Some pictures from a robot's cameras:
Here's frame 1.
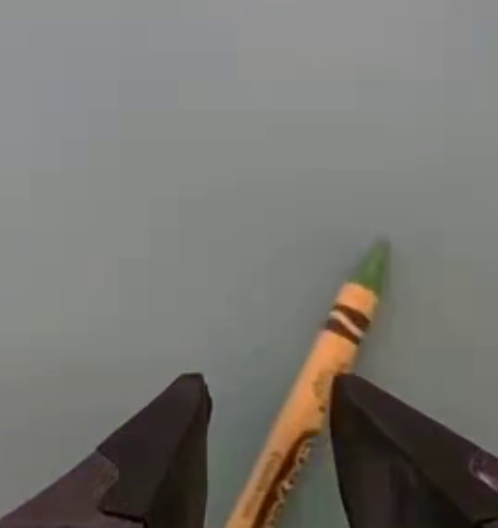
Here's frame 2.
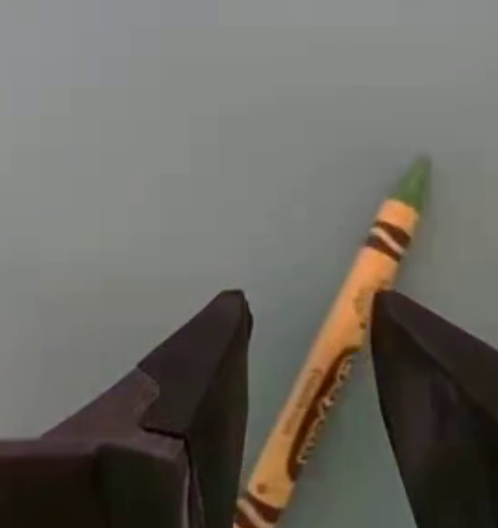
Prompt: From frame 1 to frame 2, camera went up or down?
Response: Down.

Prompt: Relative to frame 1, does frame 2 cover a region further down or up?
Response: Down.

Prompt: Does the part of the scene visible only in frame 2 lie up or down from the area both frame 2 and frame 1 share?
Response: Down.

